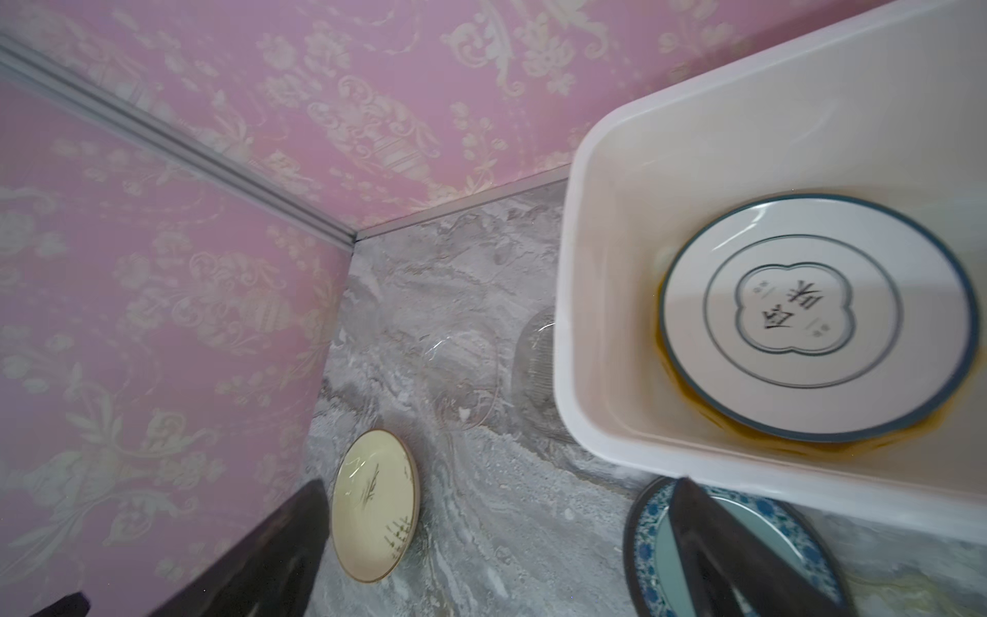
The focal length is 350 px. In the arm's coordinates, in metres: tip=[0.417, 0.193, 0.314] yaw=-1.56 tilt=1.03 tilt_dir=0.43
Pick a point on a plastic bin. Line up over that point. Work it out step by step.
Plastic bin: at (587, 268)
Going straight down, the gripper lands at: (676, 479)
Gap right in the picture ~ -0.006 m
Gap up in the picture ~ 0.132 m
Picture right, in the arm's axes = (cos(yaw), sin(yaw)) = (cos(-1.56), sin(-1.56)) = (0.011, -1.000)
Picture up, in the arm's axes = (-sin(yaw), cos(yaw)) = (1.000, 0.011)
Move = gap right * picture right + gap up * picture up = -0.006 * (0.011, -1.000) + 0.132 * (1.000, 0.011) = (0.132, 0.007) m
New position = tip + move = (0.417, 0.193) + (0.132, 0.007) = (0.549, 0.200) m
Length of the move = sqrt(0.132**2 + 0.007**2) = 0.132 m
Lined up before moving (within 0.02 m)? 0.132 >= 0.02, so no
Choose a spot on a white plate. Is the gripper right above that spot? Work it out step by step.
White plate: at (818, 315)
Going straight down, the gripper lands at: (676, 479)
Gap right in the picture ~ 0.128 m
Gap up in the picture ~ 0.106 m
Picture right, in the arm's axes = (cos(yaw), sin(yaw)) = (cos(-1.56), sin(-1.56)) = (0.011, -1.000)
Picture up, in the arm's axes = (-sin(yaw), cos(yaw)) = (1.000, 0.011)
Move = gap right * picture right + gap up * picture up = 0.128 * (0.011, -1.000) + 0.106 * (1.000, 0.011) = (0.107, -0.127) m
New position = tip + move = (0.417, 0.193) + (0.107, -0.127) = (0.524, 0.066) m
Length of the move = sqrt(0.107**2 + (-0.127)**2) = 0.166 m
Lined up (within 0.02 m)? 0.166 >= 0.02, so no
